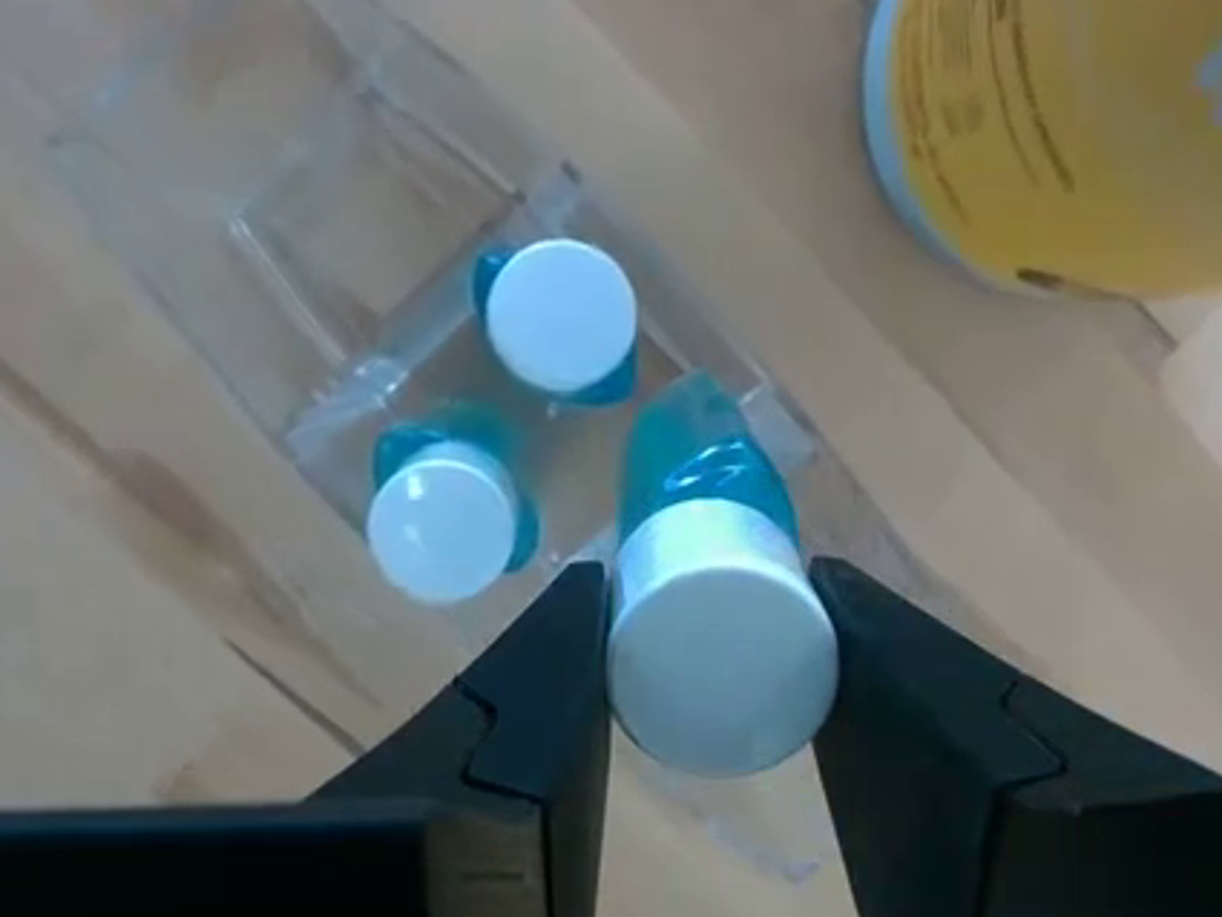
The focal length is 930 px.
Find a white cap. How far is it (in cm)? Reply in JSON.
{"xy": [726, 636], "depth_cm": 8.7}
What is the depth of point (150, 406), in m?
0.226
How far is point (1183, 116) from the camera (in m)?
0.125
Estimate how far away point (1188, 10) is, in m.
0.116
